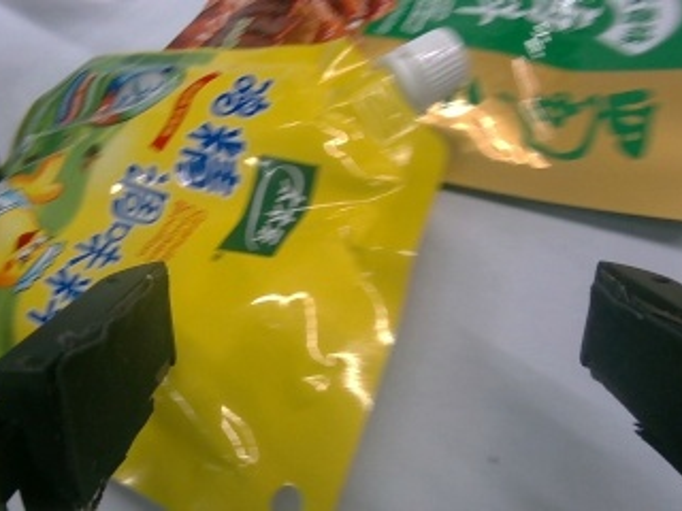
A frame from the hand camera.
Depth-wise, of the spot at pixel (252, 460) and the spot at pixel (463, 179), the nearer is the spot at pixel (252, 460).
In the real scene, the spot at pixel (250, 128) and the spot at pixel (209, 463) are separated by 97 mm, point to point.
Out of the spot at pixel (231, 226) and the spot at pixel (84, 81), closest to the camera is the spot at pixel (231, 226).
Of the two, the spot at pixel (250, 128) and the spot at pixel (209, 463), the one nearest the camera is the spot at pixel (209, 463).
The range from the camera to the spot at pixel (627, 218) is 141 mm.
